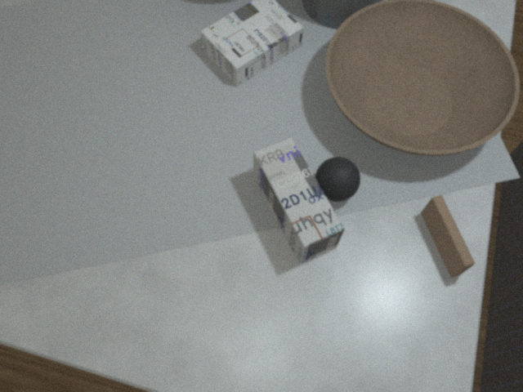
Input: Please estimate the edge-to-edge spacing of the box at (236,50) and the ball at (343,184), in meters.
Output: 0.126 m.
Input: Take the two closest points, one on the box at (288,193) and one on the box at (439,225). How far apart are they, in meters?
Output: 0.084 m.
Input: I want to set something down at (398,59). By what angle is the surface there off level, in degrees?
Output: 36°.
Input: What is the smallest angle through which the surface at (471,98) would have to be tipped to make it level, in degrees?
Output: 39°.
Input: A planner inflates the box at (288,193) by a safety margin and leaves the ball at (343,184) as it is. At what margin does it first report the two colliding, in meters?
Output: 0.006 m.
